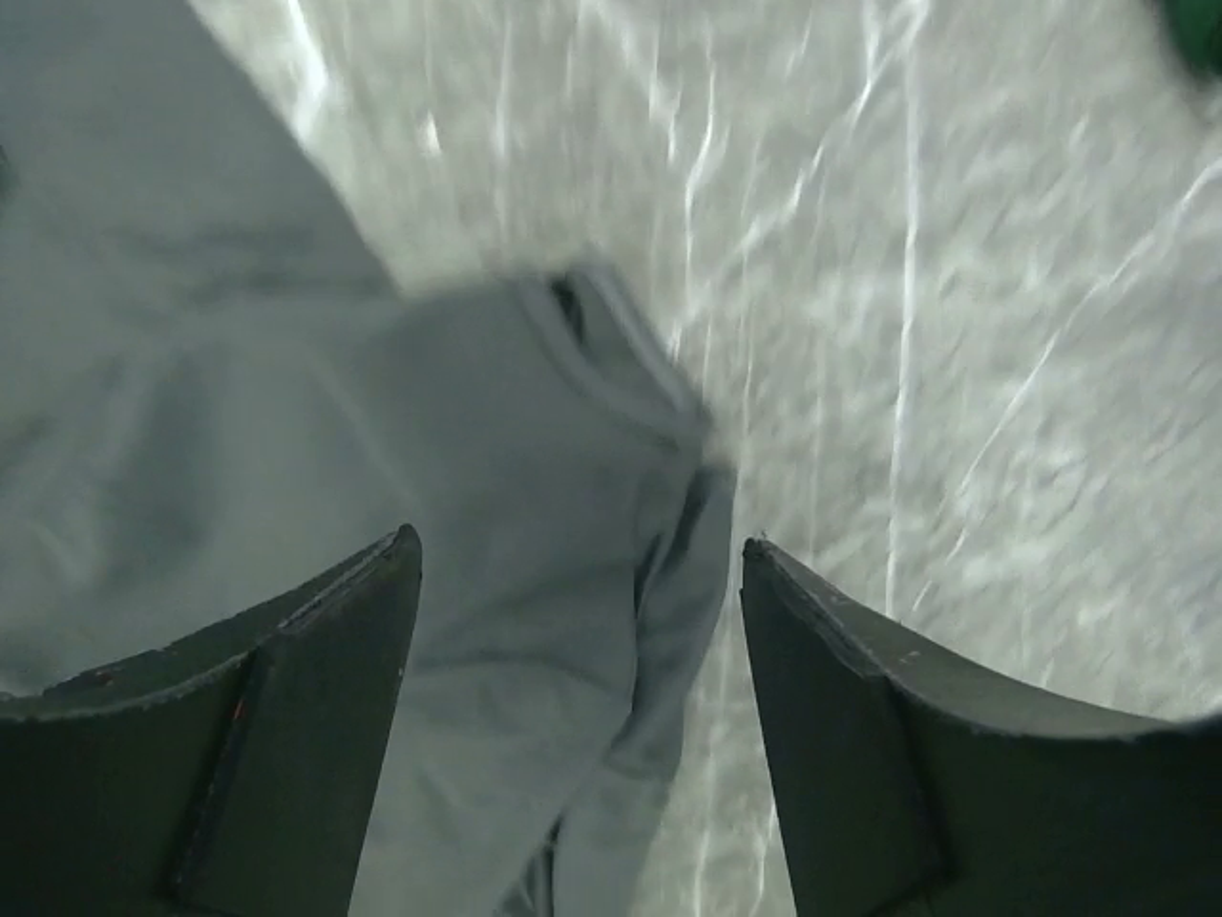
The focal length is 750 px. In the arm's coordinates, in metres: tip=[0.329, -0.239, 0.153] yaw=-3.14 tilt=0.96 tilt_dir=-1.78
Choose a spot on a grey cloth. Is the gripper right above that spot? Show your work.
Grey cloth: at (226, 390)
Where the gripper would land: (504, 530)
Error right in the picture ≈ -0.090 m
Error up in the picture ≈ 0.045 m
Picture right, in the arm's axes = (cos(yaw), sin(yaw)) = (cos(-3.14), sin(-3.14)) = (-1.000, -0.002)
Picture up, in the arm's axes = (-sin(yaw), cos(yaw)) = (0.002, -1.000)
Move = error right × picture right + error up × picture up = -0.090 × (-1.000, -0.002) + 0.045 × (0.002, -1.000) = (0.090, -0.045) m
Goal = tip + move = (0.329, -0.239) + (0.090, -0.045) = (0.419, -0.284) m
Distance to move = √(0.090² + (-0.045)²) = 0.101 m
Lined up (within 0.02 m)? 0.101 ≥ 0.02, so no
